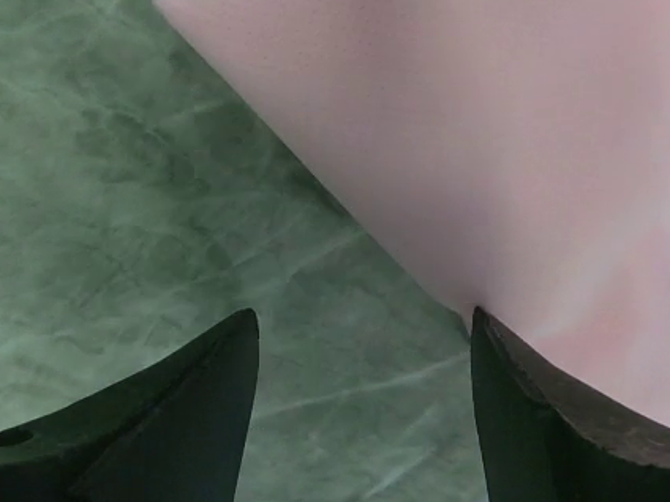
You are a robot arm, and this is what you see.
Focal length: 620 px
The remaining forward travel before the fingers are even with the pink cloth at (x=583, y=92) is 1.4 in.
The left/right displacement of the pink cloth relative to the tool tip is 2.0 in to the right.
